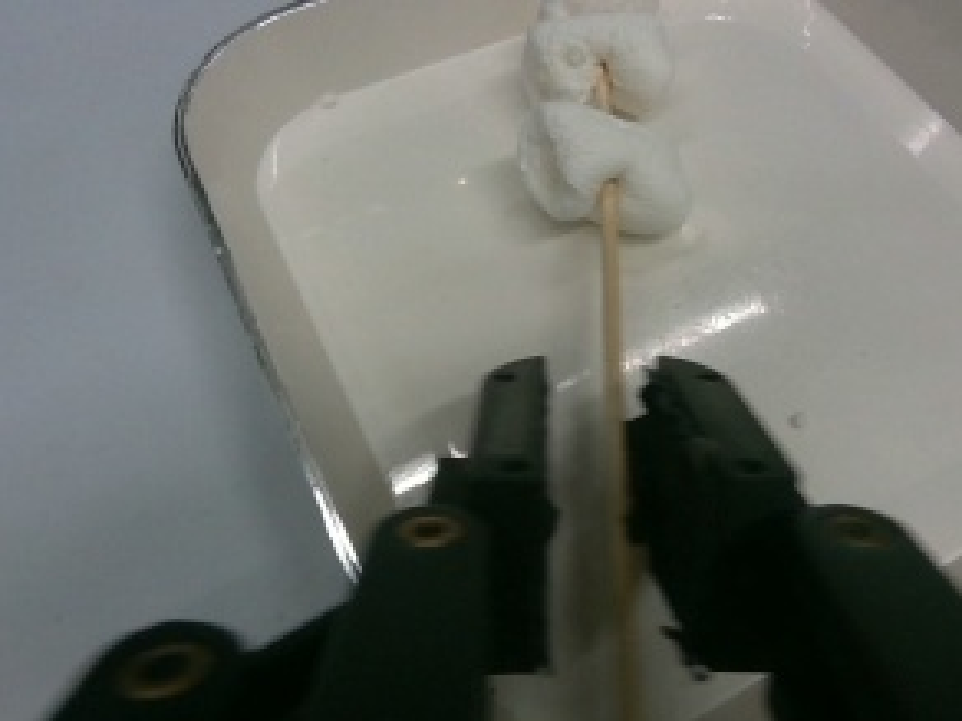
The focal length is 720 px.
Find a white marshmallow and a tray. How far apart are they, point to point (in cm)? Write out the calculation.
White marshmallow: pixel (617, 41), depth ≈ 12.6 cm
Tray: pixel (943, 274), depth ≈ 13.3 cm
Difference in the image plane ≈ 7.4 cm
Depth difference = 13.3 − 12.6 = 0.7 cm
Straight-line distance = √(difference in the image plane² + depth difference²) = √(7.4² + 0.7²) = 7.4 cm
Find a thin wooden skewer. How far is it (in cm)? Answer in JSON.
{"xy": [627, 716], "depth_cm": 9.8}
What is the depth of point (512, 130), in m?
0.15
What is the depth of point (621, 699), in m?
0.10
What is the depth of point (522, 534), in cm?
7.2
